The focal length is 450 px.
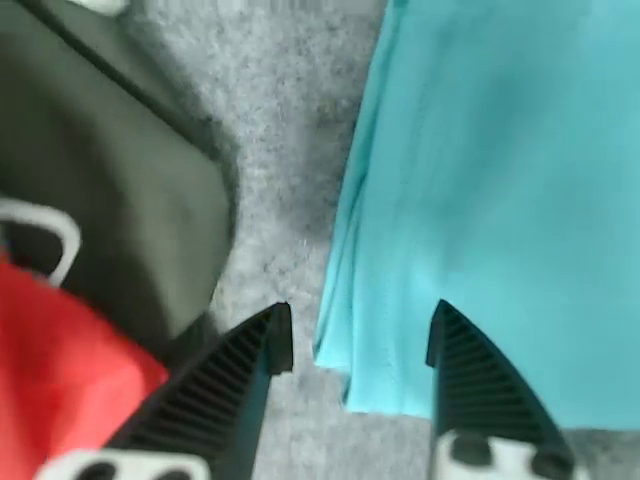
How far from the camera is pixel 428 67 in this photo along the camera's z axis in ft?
0.45

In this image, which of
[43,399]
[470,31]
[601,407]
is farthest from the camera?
[601,407]

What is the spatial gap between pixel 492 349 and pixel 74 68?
0.397 ft

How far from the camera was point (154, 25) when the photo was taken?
0.439 ft

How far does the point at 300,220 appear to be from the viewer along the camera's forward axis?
0.491 feet

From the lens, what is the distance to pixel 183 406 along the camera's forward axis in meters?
0.09

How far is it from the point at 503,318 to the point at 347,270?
0.06 meters

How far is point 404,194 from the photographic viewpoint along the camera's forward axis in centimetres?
14.7

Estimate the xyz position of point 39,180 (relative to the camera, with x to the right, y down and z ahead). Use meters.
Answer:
(-0.070, -0.015, 0.113)

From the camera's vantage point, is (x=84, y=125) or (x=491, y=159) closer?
(x=84, y=125)

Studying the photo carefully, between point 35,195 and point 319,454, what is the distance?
0.13 meters

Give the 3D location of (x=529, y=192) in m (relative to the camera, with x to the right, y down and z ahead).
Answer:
(0.068, -0.016, 0.146)

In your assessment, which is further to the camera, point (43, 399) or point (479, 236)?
point (479, 236)

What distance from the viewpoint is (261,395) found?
10.9 cm

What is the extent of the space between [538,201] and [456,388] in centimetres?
8.2

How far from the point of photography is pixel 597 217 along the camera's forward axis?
0.487 ft

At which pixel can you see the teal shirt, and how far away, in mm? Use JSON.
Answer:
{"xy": [499, 199], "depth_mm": 147}

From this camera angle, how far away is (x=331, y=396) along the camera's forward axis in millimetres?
168
